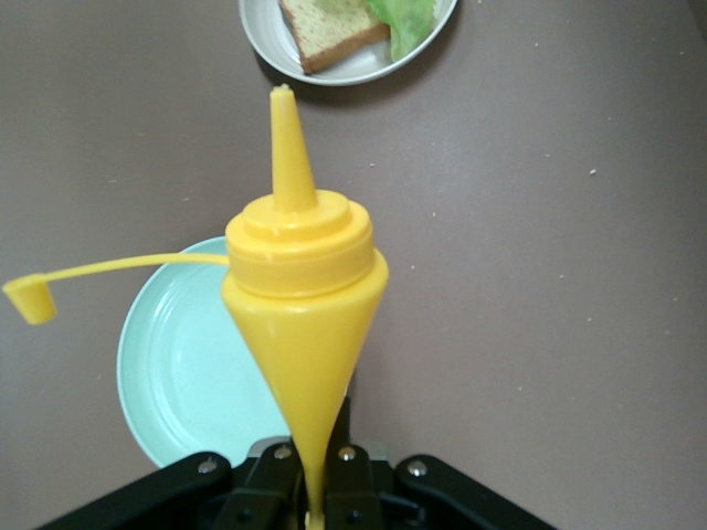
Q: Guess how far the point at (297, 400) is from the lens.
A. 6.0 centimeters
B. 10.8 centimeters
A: B. 10.8 centimeters
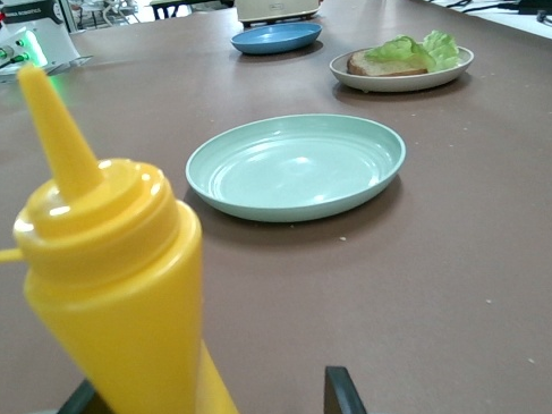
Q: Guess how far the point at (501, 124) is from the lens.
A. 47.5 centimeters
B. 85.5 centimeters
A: A. 47.5 centimeters
